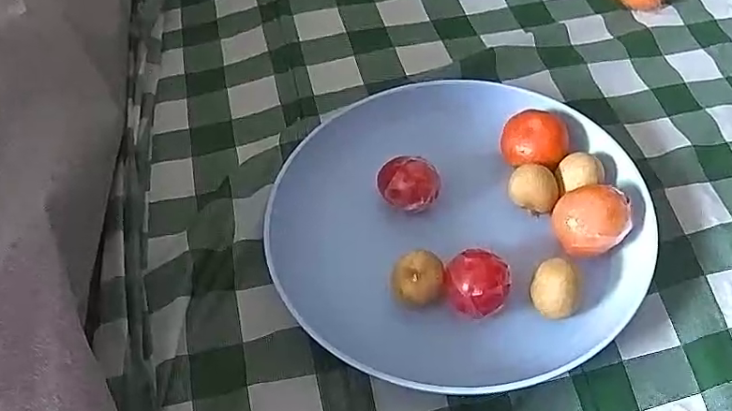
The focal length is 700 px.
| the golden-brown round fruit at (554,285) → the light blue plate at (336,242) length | 11.2 centimeters |
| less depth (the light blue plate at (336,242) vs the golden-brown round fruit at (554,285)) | the golden-brown round fruit |
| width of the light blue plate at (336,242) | 19.5 centimeters |
